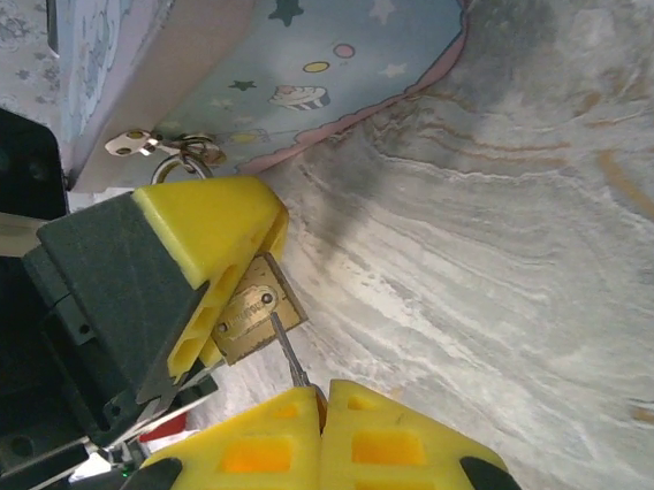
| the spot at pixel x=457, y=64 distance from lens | 116 millimeters. |
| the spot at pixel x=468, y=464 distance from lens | 63 millimeters. |
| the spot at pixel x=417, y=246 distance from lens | 130 millimeters. |
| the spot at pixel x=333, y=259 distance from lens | 162 millimeters. |
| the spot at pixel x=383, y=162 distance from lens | 140 millimeters. |
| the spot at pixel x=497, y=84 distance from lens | 107 millimeters. |
